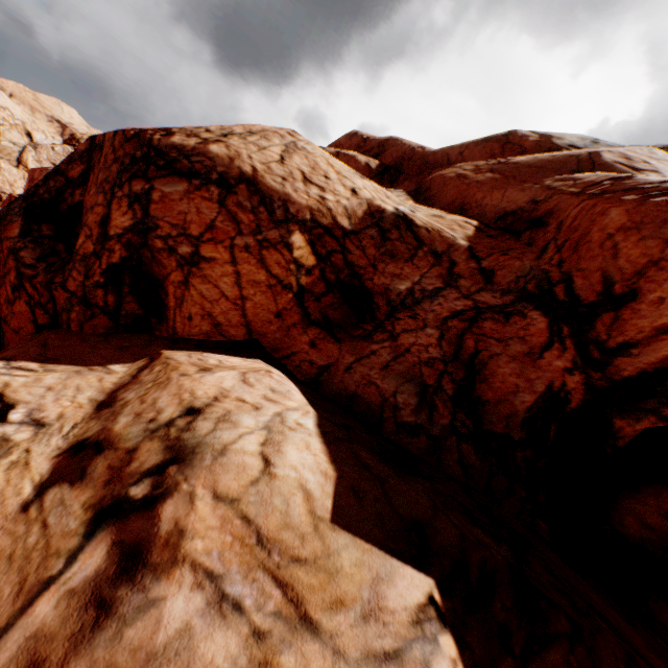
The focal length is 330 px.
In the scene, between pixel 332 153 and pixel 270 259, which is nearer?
pixel 270 259

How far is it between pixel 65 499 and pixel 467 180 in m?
16.1

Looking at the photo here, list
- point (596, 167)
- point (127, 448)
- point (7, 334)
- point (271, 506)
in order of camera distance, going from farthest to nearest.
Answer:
point (596, 167) → point (7, 334) → point (127, 448) → point (271, 506)

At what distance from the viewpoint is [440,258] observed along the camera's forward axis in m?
9.29

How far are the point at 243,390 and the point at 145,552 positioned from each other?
2724 millimetres

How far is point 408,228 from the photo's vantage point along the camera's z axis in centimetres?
941

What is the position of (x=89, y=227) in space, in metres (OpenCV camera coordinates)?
(-6.37, -2.78, 8.69)

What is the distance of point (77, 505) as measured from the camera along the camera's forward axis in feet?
13.3

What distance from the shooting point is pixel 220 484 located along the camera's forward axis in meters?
4.18

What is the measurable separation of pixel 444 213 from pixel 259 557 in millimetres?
11350

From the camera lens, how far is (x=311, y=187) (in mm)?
9062

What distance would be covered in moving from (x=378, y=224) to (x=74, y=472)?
27.5 ft

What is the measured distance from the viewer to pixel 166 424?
504cm

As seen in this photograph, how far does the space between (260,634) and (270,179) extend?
8.84m

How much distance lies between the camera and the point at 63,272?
30.6ft

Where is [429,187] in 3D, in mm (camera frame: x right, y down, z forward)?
(4539, -6970, 15875)

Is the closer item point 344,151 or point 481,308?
point 481,308

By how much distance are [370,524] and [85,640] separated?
298 centimetres

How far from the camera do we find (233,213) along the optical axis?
27.5 feet

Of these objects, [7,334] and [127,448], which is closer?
[127,448]

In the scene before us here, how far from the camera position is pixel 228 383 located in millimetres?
6059

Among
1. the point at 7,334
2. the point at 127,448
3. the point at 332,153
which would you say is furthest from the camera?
the point at 332,153

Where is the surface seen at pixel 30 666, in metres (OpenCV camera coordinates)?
(-2.61, 2.86, 2.87)
